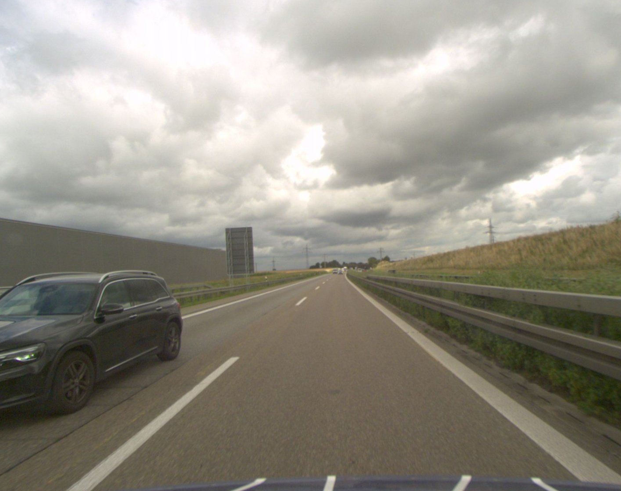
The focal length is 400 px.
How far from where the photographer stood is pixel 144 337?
6.45 meters

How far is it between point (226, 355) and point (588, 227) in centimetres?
4889

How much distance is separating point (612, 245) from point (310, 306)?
30.4 m

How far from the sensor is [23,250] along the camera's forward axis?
75449mm

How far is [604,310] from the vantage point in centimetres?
419

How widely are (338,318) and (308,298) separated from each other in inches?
435

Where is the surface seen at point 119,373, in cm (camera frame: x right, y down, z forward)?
(-270, 183, 572)

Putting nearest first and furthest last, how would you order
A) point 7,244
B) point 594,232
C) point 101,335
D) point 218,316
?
point 101,335, point 218,316, point 594,232, point 7,244

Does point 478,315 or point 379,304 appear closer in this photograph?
point 478,315

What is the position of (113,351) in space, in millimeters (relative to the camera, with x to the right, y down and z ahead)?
(-2697, 1478, 5560)

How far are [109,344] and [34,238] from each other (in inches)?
3454

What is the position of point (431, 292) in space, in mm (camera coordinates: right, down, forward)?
(3798, 1498, 12133)

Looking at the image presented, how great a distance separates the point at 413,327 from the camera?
11.0 meters

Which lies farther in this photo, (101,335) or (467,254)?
(467,254)

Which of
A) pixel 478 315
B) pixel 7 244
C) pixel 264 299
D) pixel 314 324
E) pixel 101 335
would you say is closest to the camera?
pixel 101 335

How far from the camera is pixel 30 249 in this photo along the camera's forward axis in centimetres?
7732

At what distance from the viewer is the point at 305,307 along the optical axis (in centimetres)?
1834

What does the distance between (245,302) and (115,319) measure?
57.2ft

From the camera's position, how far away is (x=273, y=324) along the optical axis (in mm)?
12984

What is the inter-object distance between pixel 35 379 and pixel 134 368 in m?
1.88

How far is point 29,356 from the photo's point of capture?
424 cm

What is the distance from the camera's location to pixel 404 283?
15.8 metres

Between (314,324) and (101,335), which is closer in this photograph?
(101,335)
